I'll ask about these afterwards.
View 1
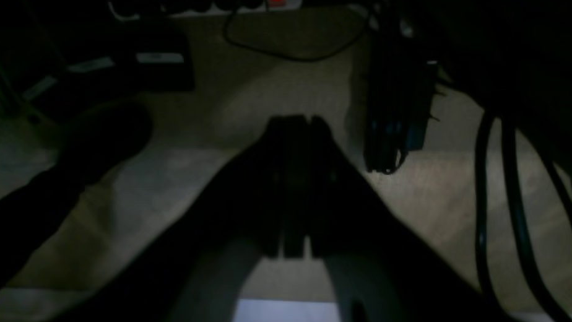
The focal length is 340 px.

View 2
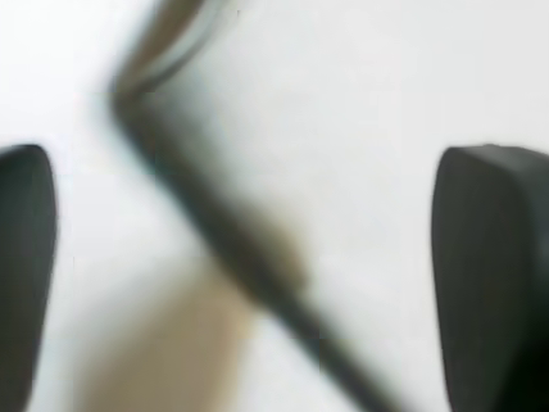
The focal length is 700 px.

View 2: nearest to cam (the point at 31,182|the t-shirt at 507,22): the point at 31,182
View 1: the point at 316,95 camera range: 0.706 m
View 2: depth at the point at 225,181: 0.152 m
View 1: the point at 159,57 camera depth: 0.631 m
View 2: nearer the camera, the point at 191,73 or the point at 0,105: the point at 0,105
